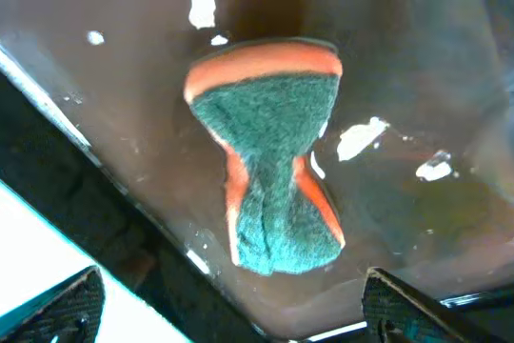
1. How far ahead along the tool axis is the sponge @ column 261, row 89 from the TCP (mm)?
26 millimeters.
2. How should the TCP move vertically in its camera image, up or down, to point straight at the sponge?
Up.
3. Lateral shift needed to align the end effector with the sponge (mm)?
9 millimeters to the right.
